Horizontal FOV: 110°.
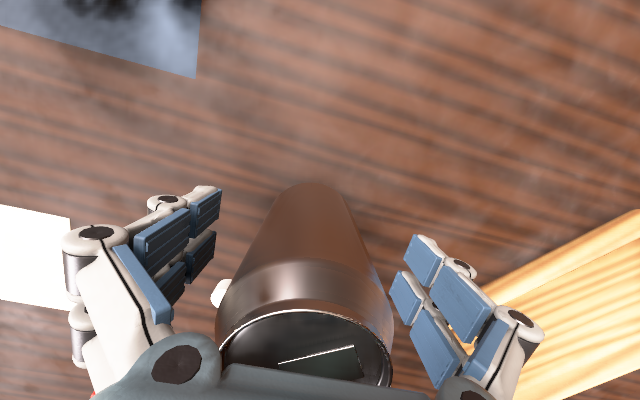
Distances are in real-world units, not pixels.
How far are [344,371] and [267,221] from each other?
7.4cm

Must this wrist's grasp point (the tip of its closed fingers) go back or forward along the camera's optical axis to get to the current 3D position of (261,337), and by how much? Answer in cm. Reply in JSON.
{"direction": "back", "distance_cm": 7.9}

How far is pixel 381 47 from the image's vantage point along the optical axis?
0.15 m

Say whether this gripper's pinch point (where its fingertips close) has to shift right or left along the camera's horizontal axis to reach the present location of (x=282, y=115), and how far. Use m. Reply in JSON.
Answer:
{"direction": "left", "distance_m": 0.023}

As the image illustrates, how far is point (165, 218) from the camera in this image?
0.290ft

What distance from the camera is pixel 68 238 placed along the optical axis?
0.06 meters

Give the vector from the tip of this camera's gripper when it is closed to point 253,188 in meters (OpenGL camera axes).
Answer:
(-0.049, 0.038, -0.037)

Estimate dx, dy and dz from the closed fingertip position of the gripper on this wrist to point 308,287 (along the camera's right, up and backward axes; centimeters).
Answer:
(0.1, 0.4, 8.0)

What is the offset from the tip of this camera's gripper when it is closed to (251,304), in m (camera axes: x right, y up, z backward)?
(-0.015, -0.001, 0.080)

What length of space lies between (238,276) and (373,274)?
0.159 ft

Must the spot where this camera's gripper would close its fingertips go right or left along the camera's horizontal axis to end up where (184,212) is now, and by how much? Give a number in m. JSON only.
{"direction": "left", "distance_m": 0.053}

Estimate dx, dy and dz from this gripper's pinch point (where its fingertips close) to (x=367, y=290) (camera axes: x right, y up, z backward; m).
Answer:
(0.020, 0.000, 0.073)

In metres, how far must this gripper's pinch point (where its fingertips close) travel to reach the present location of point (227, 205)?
0.09

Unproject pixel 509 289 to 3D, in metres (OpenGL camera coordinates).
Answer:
(0.166, -0.078, -0.198)

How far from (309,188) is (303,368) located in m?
0.10

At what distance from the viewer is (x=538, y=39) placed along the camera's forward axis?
0.15 metres

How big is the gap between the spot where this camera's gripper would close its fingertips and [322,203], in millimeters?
34

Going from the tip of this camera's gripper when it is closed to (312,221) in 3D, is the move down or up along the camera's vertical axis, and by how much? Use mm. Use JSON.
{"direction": "up", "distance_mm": 20}

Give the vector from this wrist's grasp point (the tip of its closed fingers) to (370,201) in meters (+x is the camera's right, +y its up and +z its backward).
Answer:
(0.047, 0.028, -0.042)

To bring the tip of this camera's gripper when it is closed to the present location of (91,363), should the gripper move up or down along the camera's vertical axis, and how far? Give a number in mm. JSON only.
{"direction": "down", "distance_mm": 20}
